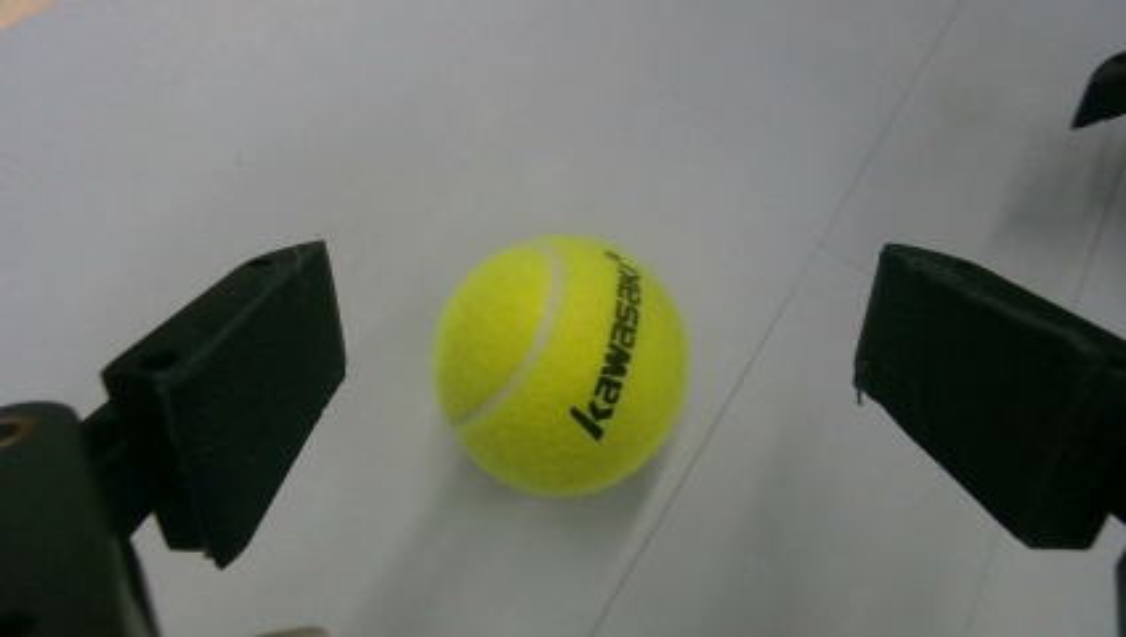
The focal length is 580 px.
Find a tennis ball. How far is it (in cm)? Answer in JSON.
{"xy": [559, 362], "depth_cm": 12.2}
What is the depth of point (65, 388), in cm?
16.8
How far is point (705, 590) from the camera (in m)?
0.165
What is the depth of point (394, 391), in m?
0.179
